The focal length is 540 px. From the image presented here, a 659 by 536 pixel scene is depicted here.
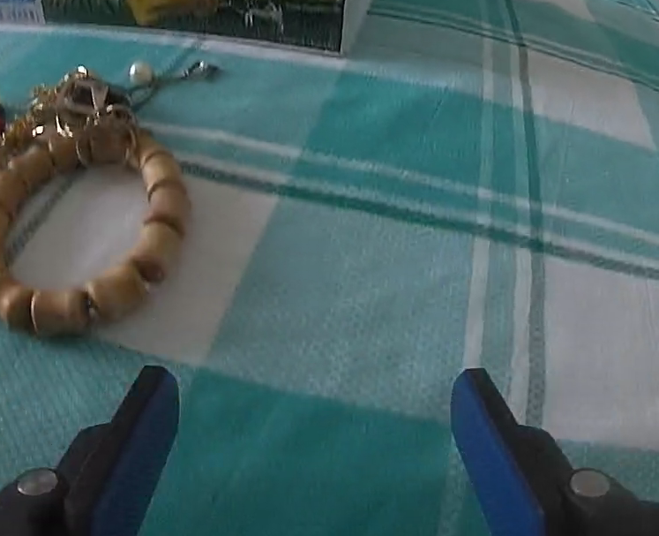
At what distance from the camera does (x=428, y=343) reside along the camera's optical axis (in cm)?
16.0

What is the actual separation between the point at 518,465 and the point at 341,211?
0.125 meters

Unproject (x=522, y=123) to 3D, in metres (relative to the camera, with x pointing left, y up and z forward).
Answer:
(-0.094, 0.069, 0.244)

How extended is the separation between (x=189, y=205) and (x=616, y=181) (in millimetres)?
186

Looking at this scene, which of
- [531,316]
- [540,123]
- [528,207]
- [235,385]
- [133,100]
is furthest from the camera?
[540,123]

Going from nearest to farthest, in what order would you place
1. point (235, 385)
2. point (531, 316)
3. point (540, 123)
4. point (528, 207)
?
point (235, 385) < point (531, 316) < point (528, 207) < point (540, 123)

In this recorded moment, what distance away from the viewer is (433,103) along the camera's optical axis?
24.5 cm

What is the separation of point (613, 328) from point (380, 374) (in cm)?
8.6

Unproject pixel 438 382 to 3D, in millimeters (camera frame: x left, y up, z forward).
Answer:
(-31, -33, 151)

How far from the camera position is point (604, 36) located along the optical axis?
13.35 inches

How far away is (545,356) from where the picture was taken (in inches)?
6.30

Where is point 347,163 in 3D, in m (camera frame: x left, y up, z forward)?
(-0.007, 0.041, 0.210)

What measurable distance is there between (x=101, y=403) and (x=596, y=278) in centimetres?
17.0

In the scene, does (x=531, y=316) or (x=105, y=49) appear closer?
(x=531, y=316)

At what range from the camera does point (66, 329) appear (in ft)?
0.464

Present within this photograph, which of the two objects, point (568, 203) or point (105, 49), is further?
point (105, 49)

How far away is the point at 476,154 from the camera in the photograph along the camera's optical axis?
0.223 meters

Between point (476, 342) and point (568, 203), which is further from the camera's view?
point (568, 203)

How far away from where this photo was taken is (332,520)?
0.403 ft

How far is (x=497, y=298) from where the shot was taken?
0.173m

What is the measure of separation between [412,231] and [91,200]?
0.382 feet

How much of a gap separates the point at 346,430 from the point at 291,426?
1.4 centimetres

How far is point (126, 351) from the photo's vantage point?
0.147 m
